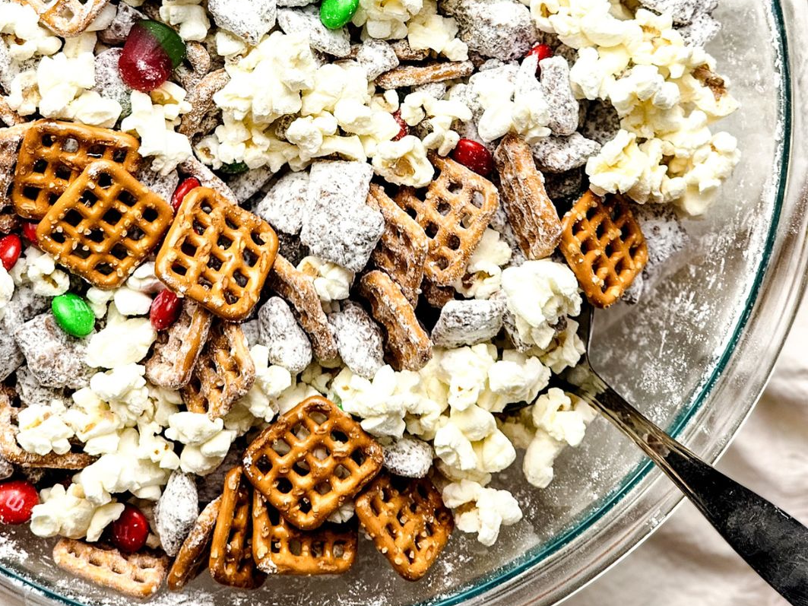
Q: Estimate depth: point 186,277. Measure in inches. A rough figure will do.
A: 18 in
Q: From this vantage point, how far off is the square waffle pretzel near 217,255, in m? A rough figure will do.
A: 0.46 m
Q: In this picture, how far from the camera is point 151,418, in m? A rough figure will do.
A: 0.47 m
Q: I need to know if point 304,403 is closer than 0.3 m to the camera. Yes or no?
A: No
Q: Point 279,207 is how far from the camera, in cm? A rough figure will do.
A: 48 cm
